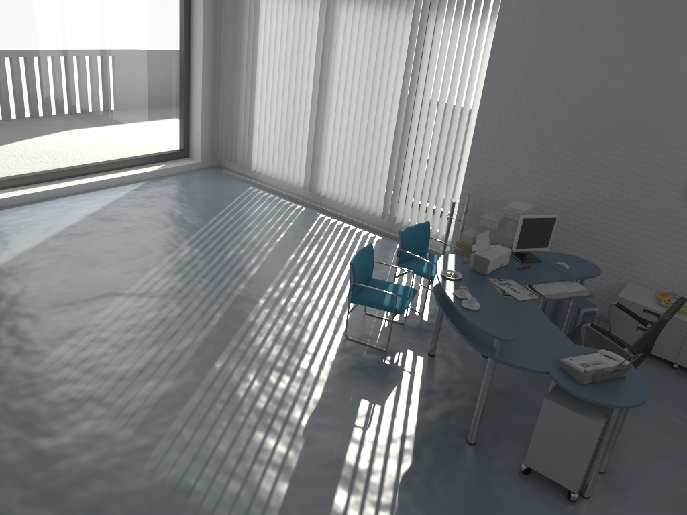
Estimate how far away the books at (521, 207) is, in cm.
598.1
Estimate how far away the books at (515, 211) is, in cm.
599.3
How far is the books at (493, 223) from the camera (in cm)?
619.3
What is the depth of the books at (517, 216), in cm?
601.8
